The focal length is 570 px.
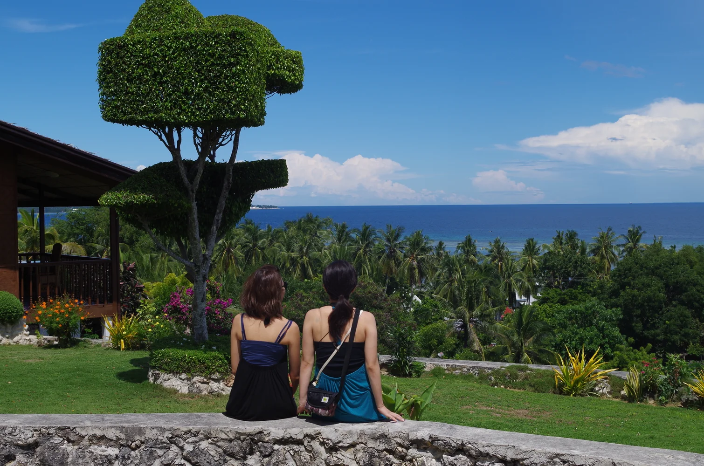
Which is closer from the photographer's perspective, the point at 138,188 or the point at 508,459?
the point at 508,459

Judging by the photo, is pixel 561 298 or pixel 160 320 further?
pixel 561 298

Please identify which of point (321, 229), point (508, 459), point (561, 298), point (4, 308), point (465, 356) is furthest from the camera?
point (321, 229)

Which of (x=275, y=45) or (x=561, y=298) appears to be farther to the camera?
(x=561, y=298)

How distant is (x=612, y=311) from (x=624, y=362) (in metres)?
17.8

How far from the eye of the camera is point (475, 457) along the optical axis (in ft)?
12.6

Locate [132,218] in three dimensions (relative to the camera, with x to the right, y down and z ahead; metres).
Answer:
(-3.72, -0.24, 9.72)

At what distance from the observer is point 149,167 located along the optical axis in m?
10.0

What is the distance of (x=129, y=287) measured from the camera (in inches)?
701

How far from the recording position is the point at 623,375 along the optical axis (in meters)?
12.6

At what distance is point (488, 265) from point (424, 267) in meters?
10.8

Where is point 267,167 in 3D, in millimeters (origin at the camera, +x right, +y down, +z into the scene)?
(-1603, -1232, 10891)

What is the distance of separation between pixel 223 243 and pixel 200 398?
157ft

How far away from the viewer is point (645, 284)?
4325cm

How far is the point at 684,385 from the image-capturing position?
11.1m

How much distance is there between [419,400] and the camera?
5.31 m

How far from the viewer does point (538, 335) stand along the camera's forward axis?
36781 mm

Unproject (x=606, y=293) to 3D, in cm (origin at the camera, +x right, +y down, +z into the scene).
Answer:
(2035, 483, 4600)

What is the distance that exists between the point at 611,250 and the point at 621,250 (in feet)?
10.1

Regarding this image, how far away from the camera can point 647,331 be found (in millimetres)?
42500

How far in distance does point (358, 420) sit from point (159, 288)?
16.4 m

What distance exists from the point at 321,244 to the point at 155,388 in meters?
55.7

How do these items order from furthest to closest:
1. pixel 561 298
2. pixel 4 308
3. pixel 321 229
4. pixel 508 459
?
pixel 321 229 → pixel 561 298 → pixel 4 308 → pixel 508 459
